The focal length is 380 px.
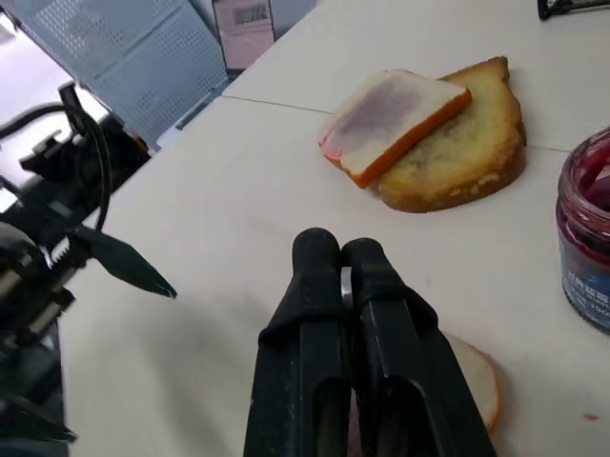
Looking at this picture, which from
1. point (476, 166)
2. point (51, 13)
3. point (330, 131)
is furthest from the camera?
point (51, 13)

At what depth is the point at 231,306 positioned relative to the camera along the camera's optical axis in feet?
0.995

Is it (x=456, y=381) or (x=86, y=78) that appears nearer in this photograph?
(x=456, y=381)

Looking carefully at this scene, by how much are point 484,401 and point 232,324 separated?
18.4cm

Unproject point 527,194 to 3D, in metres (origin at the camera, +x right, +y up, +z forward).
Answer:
(0.142, 0.021, 0.234)

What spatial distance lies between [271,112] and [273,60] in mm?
203

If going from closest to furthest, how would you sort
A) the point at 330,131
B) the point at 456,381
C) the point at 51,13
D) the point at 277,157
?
the point at 456,381
the point at 330,131
the point at 277,157
the point at 51,13

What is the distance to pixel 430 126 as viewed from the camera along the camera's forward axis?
0.926ft

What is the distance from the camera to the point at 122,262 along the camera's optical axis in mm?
193

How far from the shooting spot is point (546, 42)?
1.046 ft

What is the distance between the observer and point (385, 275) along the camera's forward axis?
77 millimetres

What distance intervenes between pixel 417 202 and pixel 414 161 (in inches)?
1.49

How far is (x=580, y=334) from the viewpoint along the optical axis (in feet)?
0.567

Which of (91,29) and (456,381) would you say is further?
(91,29)

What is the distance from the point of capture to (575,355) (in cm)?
16.8

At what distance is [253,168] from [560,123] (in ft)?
0.977

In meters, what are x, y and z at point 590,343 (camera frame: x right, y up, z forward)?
(0.132, -0.052, 0.169)

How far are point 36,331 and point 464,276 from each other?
0.242 m

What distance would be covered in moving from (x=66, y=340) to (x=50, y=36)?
4.279 ft

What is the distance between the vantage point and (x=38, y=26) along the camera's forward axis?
1240 millimetres

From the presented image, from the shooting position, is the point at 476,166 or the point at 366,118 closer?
the point at 476,166

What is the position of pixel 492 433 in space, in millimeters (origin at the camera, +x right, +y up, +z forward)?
(84, -89, 162)

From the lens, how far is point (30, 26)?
4.030ft
